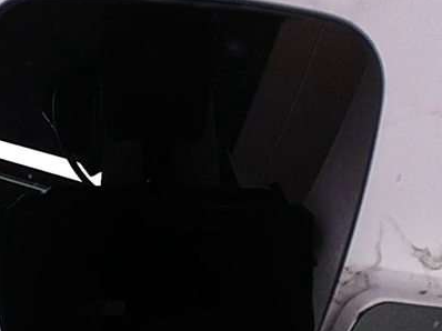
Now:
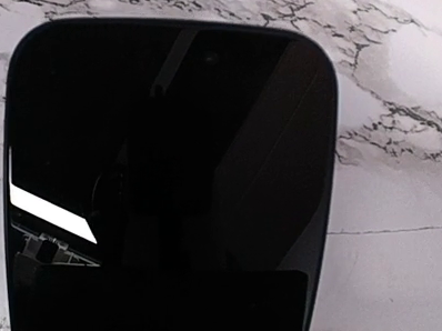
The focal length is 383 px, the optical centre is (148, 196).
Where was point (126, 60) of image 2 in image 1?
moved
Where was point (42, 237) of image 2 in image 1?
moved
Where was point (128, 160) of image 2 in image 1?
moved
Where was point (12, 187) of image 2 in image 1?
moved
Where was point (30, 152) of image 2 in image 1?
moved
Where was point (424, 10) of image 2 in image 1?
out of view
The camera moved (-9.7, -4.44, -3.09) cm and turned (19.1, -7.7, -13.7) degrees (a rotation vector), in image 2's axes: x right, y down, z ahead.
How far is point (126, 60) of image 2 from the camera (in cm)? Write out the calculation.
Same point in image 1: it moved, so can't triangulate
Depth ≈ 7.7 cm
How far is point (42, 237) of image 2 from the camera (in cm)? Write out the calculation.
Same point in image 1: it moved, so can't triangulate
Depth ≈ 8.1 cm
